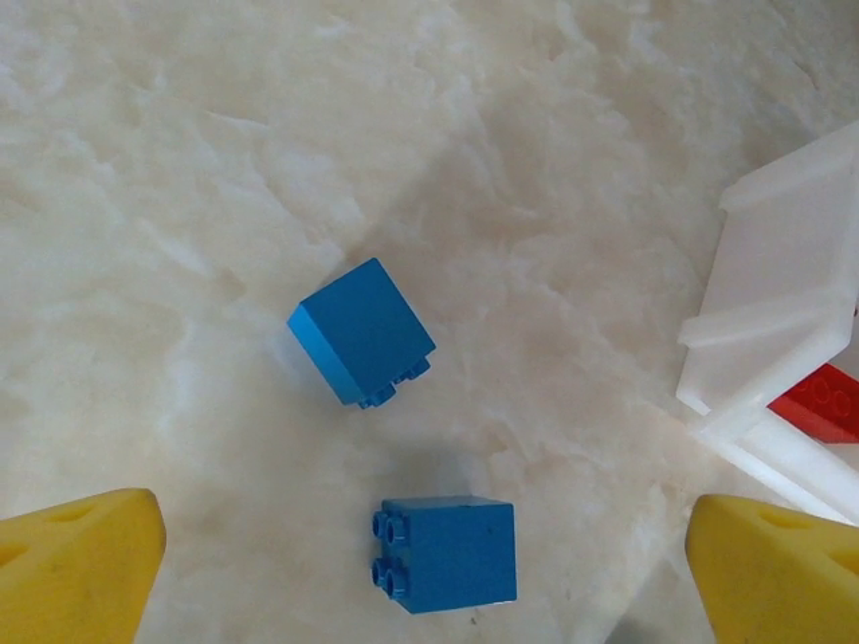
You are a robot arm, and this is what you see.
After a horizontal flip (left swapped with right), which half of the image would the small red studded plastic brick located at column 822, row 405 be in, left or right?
left
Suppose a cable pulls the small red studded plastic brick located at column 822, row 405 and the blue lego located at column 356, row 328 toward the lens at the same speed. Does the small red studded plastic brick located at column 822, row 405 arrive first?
no
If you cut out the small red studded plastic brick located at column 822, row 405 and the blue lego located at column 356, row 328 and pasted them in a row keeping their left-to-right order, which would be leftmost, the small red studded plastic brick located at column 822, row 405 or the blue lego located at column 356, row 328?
the blue lego
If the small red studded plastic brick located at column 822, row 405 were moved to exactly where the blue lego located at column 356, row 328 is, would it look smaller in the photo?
no
